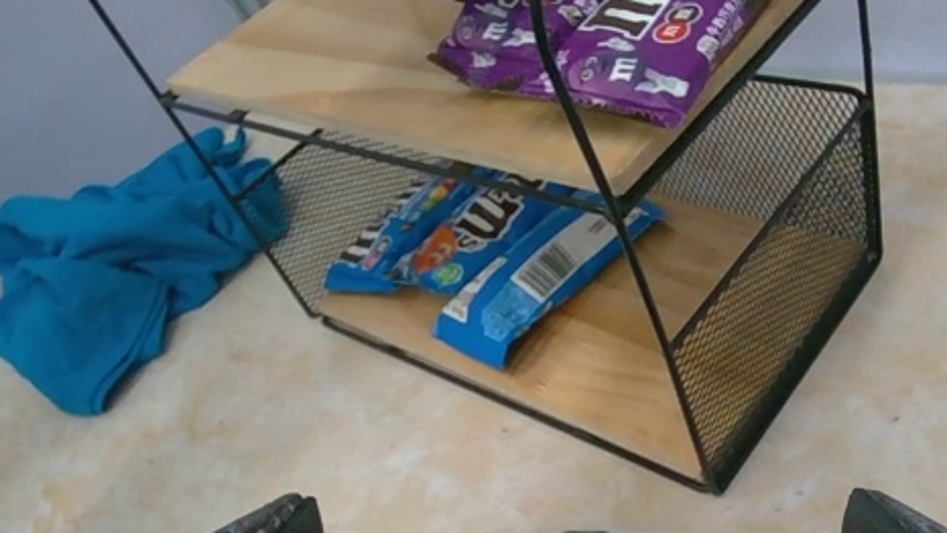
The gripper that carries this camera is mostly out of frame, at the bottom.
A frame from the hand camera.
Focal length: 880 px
Which way should I jog the tool to line it up with the purple candy bag at <651, 45>, left or right?
Answer:
The answer is right.
If the hand keeps moving straight where it points, how far until the fingertips are level with the purple candy bag at <651, 45>?
Answer:
Approx. 18.2 centimeters.
